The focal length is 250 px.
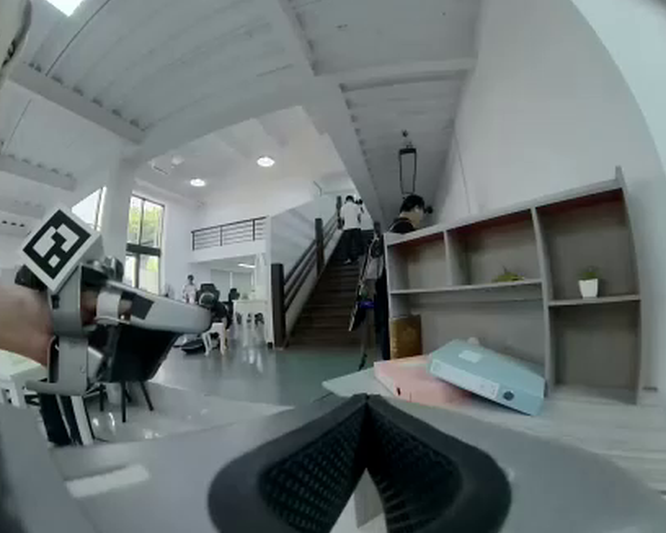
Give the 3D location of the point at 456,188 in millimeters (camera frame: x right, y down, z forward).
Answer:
(1414, -934, 2580)

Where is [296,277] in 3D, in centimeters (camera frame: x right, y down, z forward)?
(-65.4, 19.9, 436.9)

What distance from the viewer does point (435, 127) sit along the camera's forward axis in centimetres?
244.2

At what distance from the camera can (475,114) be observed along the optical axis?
1.599 meters

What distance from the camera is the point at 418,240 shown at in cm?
97.0

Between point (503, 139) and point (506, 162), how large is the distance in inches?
5.90

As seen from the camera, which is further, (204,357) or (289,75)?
(204,357)

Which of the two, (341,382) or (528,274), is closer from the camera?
(528,274)

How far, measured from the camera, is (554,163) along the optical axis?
75.2 centimetres

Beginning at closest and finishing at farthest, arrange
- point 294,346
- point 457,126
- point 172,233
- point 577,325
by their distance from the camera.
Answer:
point 577,325 < point 457,126 < point 294,346 < point 172,233

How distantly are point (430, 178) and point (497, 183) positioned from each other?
7.446 ft

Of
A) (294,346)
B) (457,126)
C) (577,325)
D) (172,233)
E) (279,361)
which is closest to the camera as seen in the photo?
(577,325)

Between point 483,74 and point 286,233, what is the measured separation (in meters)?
3.580

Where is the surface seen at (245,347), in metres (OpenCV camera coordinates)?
(-1.420, 1.290, 3.780)

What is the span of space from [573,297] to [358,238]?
16.397 ft

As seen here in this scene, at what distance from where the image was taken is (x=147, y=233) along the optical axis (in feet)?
21.705

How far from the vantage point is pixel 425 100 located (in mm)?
2053

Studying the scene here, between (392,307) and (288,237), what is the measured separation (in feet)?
11.499

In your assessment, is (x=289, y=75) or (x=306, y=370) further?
(x=306, y=370)

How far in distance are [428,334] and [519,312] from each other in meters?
0.415

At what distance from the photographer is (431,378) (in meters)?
0.656

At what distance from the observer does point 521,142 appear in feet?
3.272

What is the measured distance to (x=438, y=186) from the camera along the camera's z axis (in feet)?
12.095
